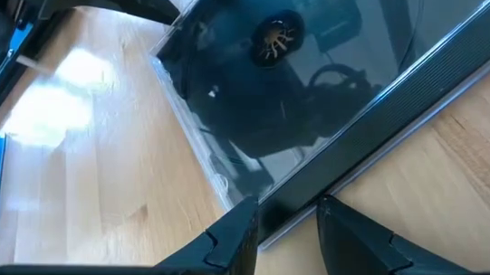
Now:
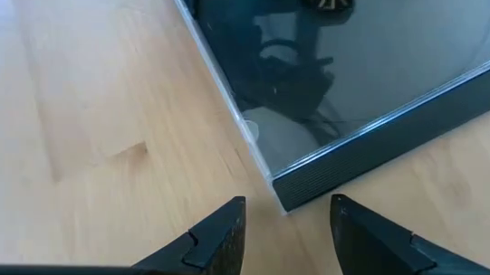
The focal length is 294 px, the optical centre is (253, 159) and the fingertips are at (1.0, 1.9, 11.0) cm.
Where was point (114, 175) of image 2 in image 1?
[130, 229]
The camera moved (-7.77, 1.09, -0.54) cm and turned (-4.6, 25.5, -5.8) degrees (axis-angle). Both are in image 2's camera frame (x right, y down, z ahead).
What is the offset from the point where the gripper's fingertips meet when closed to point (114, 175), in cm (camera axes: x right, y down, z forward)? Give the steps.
Same point in image 1: (130, 229)
Lens distortion: small
Without the rotation = (130, 229) rotated by (4.6, -25.5, 5.8) degrees = (-80, 200)
Disparity in x = -80 - 114 = -194 px
Pixels from centre = -80 - 253 = -333 px
Depth = (focal length * move right - pixels from centre * move ahead) / disparity = (294 * (-7.77) - (-333) * (-0.54)) / (-194) = (-2284.38 - 179.82) / (-194) = -2464.2 / (-194) = 12.7 cm
Right of the camera = (x - centre x) * depth / focal length = (114 - 253) * 12.7 / 294 = -6.0 cm
Down from the camera = (y - centre y) * depth / focal length = (175 - 159) * 12.7 / 294 = 0.7 cm
Offset = (right, down, depth) - fingertips = (-6.0, 0.7, 12.7) - (1.0, 1.9, 11.0) = (-7.0, -1.2, 1.7) cm
Would closing now pinch that exact spot? no
